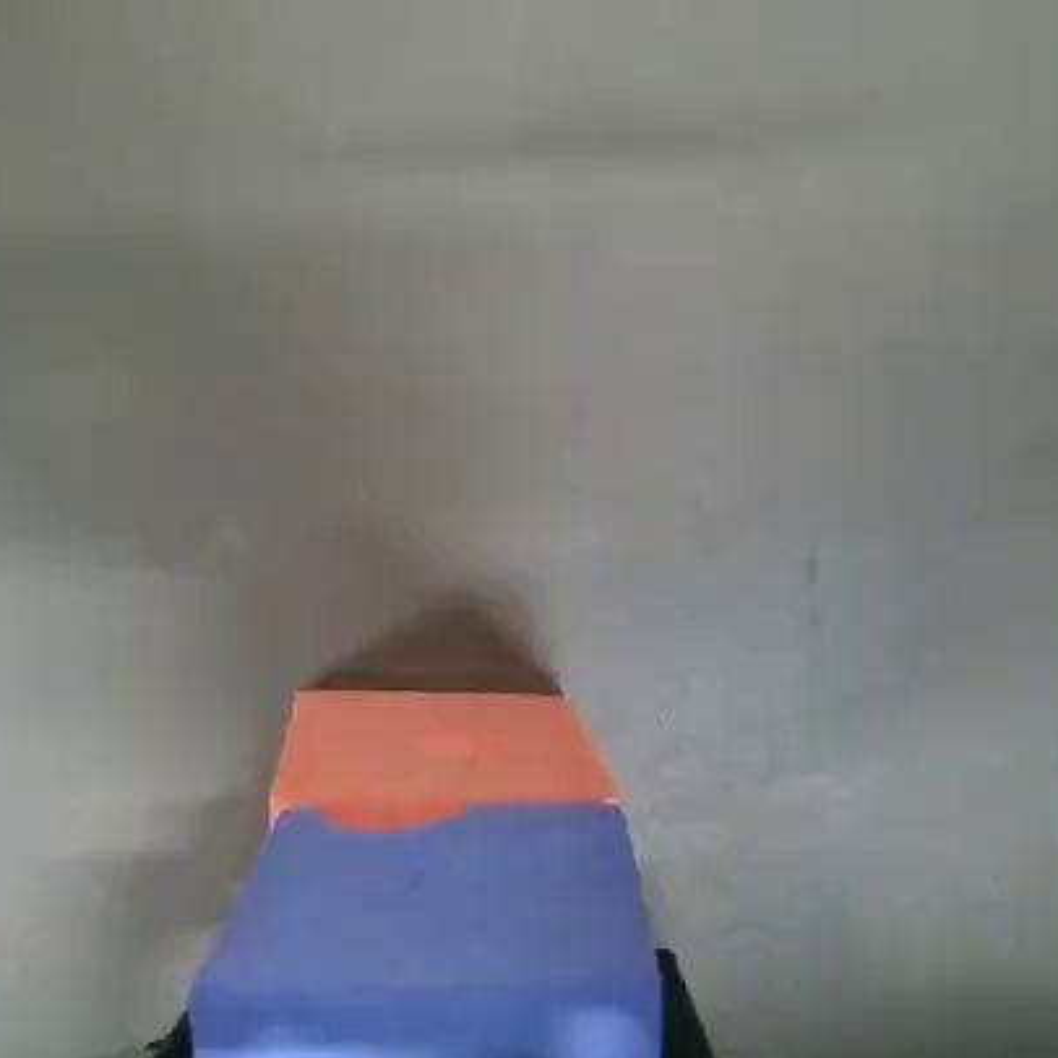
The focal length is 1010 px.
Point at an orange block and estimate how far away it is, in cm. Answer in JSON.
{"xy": [379, 757], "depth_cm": 18.9}
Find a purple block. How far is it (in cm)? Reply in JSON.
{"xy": [423, 1004], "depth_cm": 11.4}
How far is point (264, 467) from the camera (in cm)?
21.8
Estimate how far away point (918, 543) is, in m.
0.233
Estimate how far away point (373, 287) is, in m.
0.210
